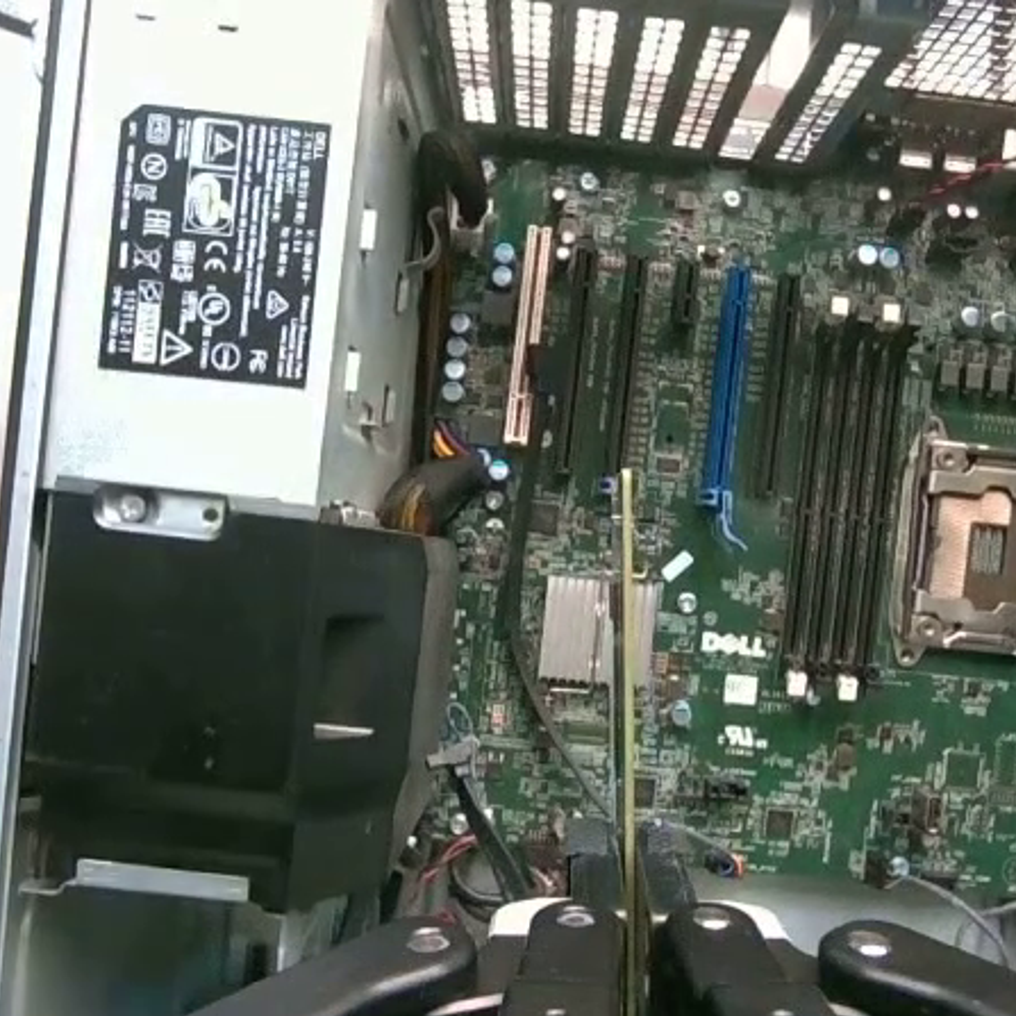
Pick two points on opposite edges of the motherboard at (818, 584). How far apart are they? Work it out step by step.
True size ≈ 28.7 cm
Opposite edges: (804, 873), (838, 179)
Size in the image = sqrt((838 - 804)^2 + (873 - 179)^2) = 695 px
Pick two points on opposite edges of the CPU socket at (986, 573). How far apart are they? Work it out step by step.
True size ≈ 8.3 cm
Opposite edges: (980, 651), (996, 449)
Size in the image = sqrt((996 - 980)^2 + (651 - 449)^2) = 203 px
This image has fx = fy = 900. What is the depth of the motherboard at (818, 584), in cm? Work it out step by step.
Distance from the camera = focal length * true size / size in the image = 900 * 28.7 / 695 = 37.2 cm
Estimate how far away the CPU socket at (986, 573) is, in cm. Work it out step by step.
Distance from the camera = focal length * true size / size in the image = 900 * 8.3 / 203 = 36.8 cm
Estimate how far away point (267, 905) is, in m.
0.227
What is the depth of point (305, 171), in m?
0.216
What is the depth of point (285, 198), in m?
0.216
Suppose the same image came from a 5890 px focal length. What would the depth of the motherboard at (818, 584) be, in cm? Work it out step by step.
Distance from the camera = focal length * true size / size in the image = 5890 * 28.7 / 695 = 243.2 cm
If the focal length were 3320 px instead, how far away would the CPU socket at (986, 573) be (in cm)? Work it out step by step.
Distance from the camera = focal length * true size / size in the image = 3320 * 8.3 / 203 = 135.7 cm
